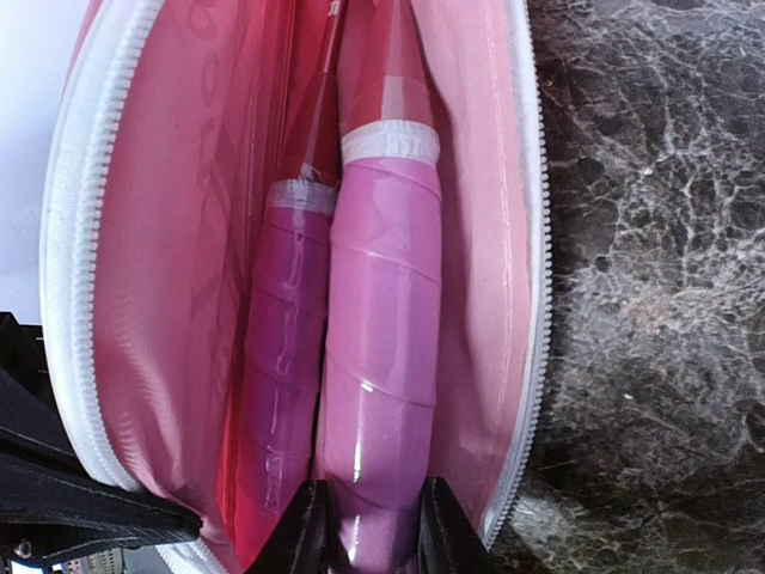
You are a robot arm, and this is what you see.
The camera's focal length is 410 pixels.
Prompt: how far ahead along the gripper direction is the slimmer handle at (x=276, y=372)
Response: 15 millimetres

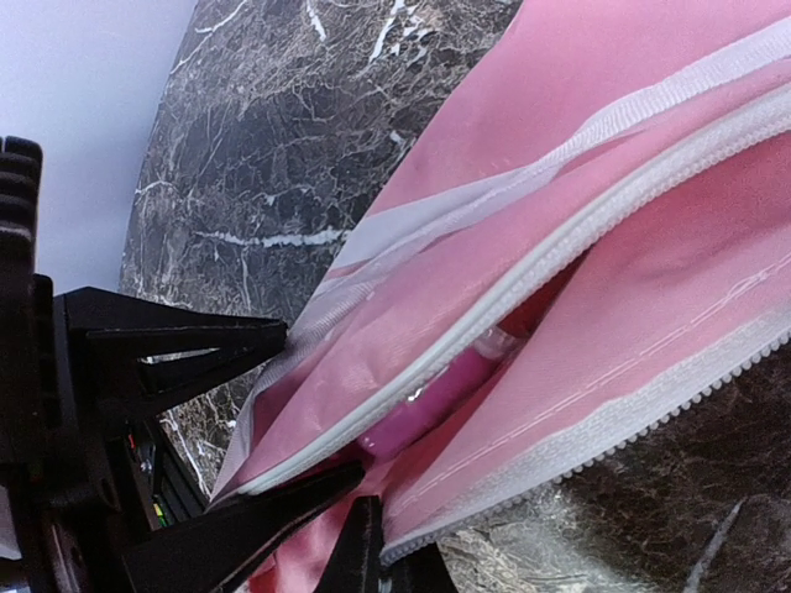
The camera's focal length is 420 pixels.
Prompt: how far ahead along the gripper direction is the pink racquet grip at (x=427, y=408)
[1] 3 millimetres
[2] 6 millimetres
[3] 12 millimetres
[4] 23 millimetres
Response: 4

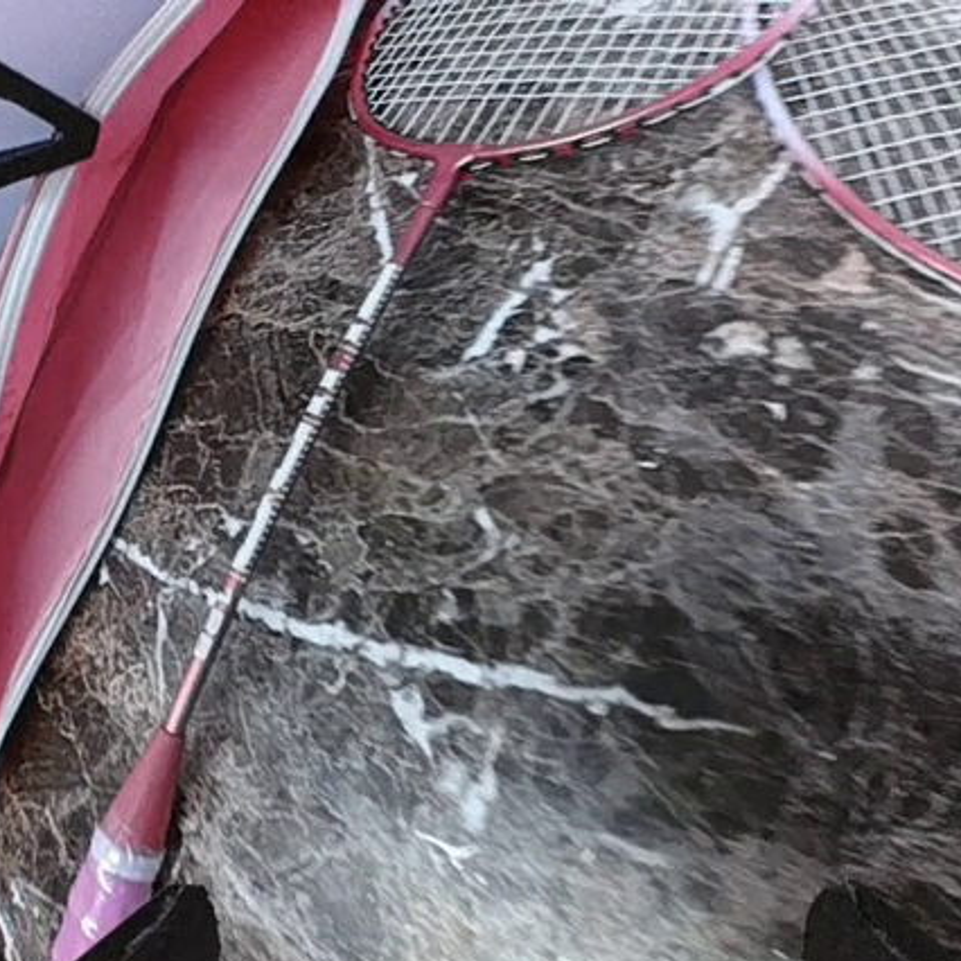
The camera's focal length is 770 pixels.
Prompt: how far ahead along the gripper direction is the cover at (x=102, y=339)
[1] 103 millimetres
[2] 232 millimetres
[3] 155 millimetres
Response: 2

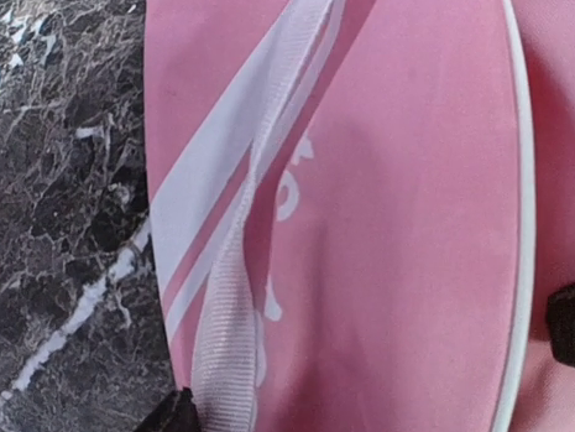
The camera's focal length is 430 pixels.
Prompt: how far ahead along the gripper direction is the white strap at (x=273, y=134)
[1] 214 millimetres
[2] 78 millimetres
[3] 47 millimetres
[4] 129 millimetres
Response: 3

